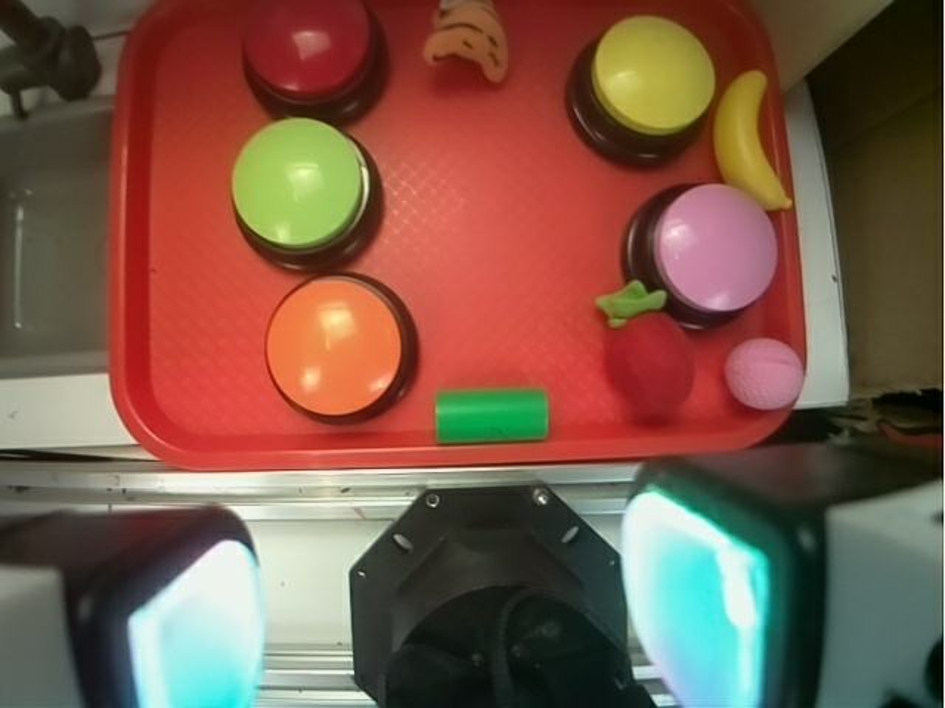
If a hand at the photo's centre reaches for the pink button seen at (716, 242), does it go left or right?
Right

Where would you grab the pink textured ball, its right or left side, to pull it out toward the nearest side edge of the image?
Right

